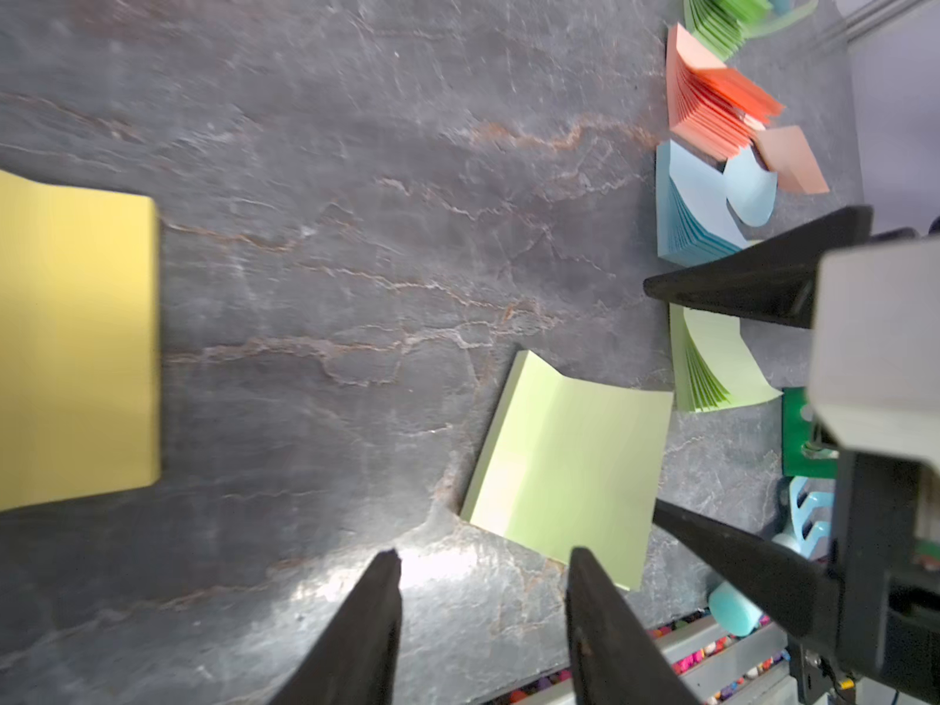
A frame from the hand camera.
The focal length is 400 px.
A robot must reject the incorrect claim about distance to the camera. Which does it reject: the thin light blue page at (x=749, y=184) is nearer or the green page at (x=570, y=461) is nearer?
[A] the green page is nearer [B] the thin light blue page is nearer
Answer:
B
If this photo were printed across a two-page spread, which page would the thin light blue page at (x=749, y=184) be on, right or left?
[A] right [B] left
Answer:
A
